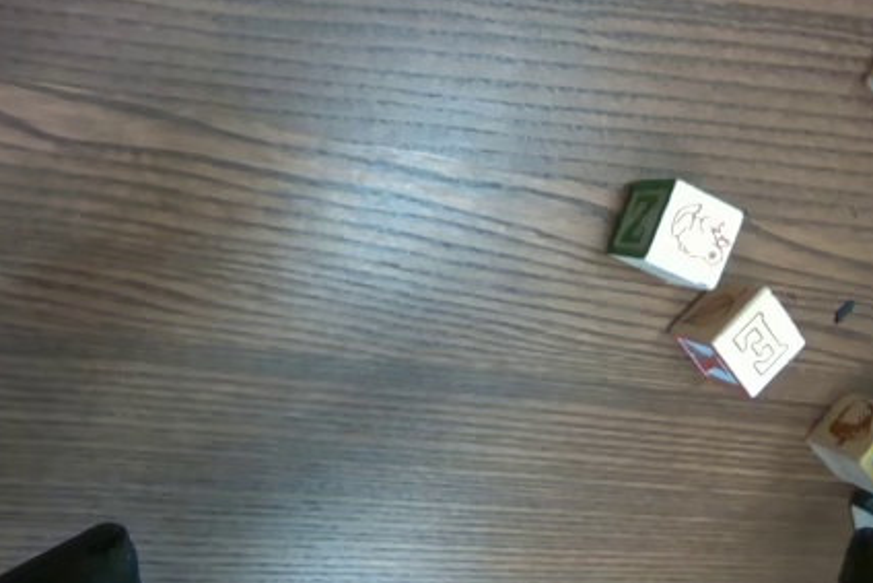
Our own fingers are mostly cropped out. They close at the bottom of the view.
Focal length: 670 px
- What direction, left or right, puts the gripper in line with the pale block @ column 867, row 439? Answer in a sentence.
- Relative to the gripper, the pale block @ column 867, row 439 is on the right.
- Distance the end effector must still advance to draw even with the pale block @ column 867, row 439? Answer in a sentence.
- Looking down the gripper's axis, the fingertips are behind the pale block @ column 867, row 439 by 15.4 centimeters.
